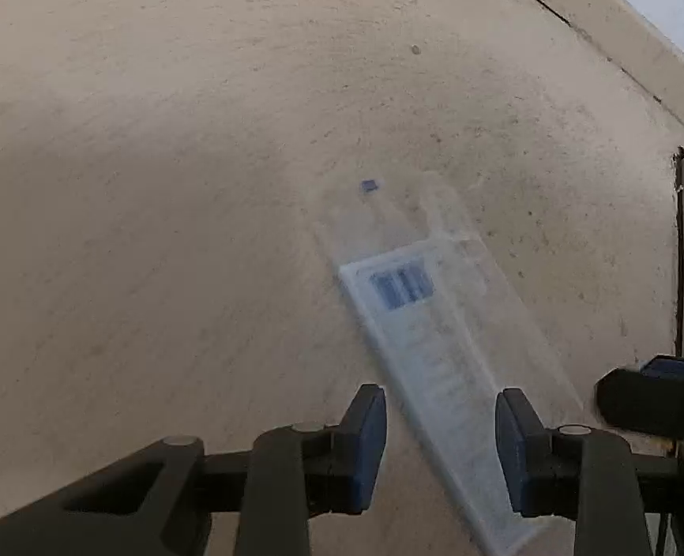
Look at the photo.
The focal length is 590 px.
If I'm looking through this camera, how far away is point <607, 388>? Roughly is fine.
approx. 8 in
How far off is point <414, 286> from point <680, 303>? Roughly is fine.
approx. 7 in
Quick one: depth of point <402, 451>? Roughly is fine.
approx. 7 in
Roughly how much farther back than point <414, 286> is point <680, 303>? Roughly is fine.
approx. 3 in
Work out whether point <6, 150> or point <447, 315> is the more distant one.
point <447, 315>
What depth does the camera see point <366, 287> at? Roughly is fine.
approx. 8 in
